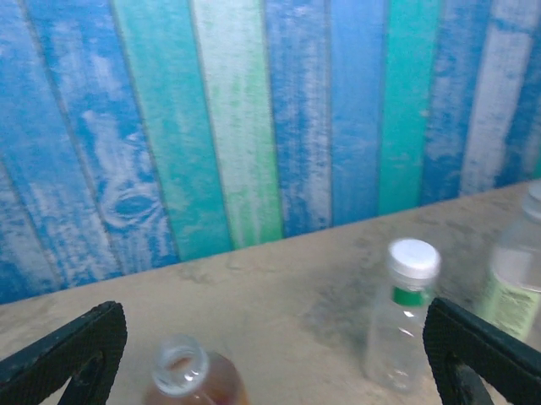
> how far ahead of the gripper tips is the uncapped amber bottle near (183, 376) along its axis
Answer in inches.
Around 2 inches.
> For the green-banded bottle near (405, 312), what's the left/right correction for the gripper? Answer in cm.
Right: 12 centimetres.
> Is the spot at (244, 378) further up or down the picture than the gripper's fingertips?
Down.
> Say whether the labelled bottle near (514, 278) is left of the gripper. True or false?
False.
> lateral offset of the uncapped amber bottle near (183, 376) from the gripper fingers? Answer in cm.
Left: 5 centimetres.
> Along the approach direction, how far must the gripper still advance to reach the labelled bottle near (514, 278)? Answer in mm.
Around 162 millimetres.
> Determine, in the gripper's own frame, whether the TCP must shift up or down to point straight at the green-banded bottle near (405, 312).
Down.
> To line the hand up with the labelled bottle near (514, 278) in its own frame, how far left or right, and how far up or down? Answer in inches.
Right: 9 inches, down: 5 inches.
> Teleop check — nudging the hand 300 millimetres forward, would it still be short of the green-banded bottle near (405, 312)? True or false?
False.
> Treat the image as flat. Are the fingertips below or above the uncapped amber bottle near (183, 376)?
Above.
